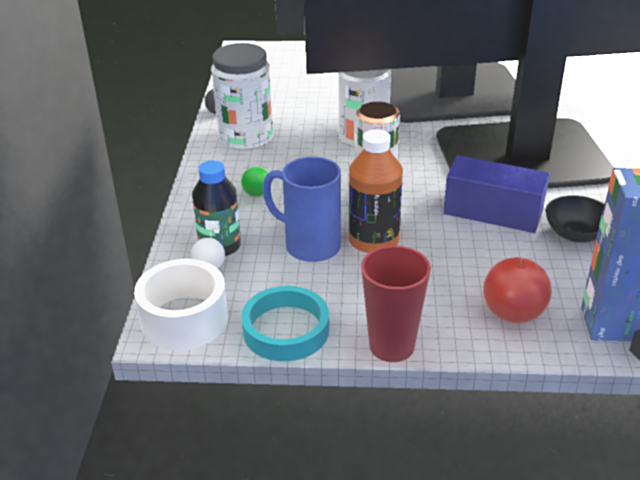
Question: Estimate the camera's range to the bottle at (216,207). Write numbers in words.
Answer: Ninety-seven centimetres

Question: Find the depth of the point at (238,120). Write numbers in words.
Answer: One hundred eighteen centimetres

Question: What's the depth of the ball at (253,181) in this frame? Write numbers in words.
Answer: One hundred nine centimetres

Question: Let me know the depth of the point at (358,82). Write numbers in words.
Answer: One hundred fifteen centimetres

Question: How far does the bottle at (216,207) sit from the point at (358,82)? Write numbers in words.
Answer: Thirty centimetres

